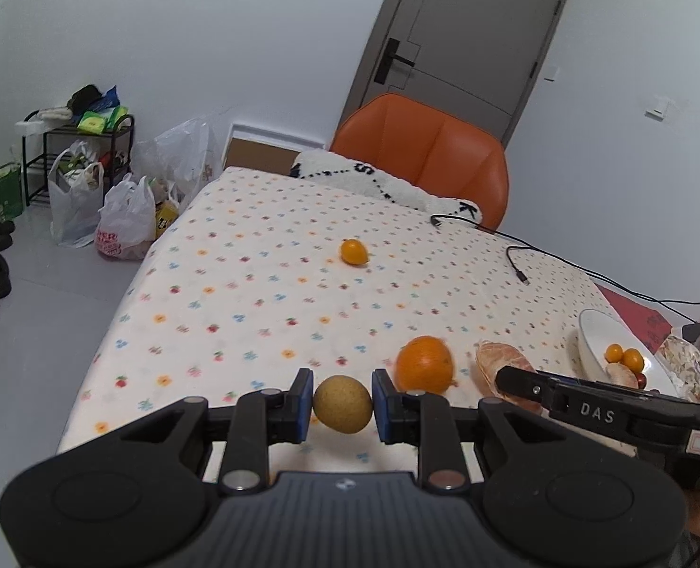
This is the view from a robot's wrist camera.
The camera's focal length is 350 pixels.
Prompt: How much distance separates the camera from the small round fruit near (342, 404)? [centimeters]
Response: 13.2 cm

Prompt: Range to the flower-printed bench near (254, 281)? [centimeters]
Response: 27.1 cm

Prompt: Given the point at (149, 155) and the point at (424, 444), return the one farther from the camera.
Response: the point at (149, 155)

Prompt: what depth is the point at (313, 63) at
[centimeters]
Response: 137.3 cm

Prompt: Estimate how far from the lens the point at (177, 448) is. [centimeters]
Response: 6.6 cm

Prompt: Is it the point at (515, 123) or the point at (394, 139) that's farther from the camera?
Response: the point at (515, 123)

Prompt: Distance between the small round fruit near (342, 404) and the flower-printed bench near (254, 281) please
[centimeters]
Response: 16.5 cm

